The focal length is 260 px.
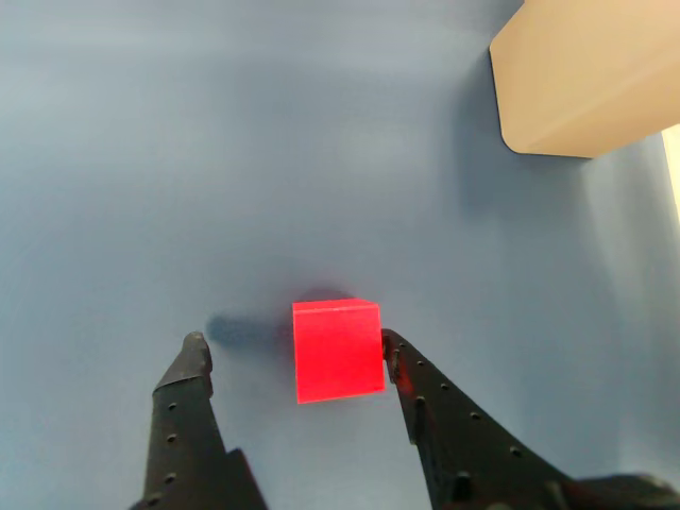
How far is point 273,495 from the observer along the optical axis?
0.458ft

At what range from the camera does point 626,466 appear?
0.566 ft

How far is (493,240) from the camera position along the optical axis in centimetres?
16.5

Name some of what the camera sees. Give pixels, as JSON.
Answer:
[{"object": "beige rounded-corner box", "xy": [579, 75]}, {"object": "small bright red matte cube", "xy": [337, 351]}]

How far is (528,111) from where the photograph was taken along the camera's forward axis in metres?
0.152

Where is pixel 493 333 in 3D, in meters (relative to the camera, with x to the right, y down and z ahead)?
(0.099, 0.048, 0.161)

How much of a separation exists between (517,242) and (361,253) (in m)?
0.103

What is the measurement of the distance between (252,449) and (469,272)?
0.522ft

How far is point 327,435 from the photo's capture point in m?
0.145

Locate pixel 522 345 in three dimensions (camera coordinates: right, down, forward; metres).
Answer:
(0.119, 0.057, 0.164)

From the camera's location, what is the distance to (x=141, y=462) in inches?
5.21

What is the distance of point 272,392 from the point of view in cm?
14.3

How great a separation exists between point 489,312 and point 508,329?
0.017 meters

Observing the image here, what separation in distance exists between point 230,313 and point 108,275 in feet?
0.209

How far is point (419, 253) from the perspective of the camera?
157mm
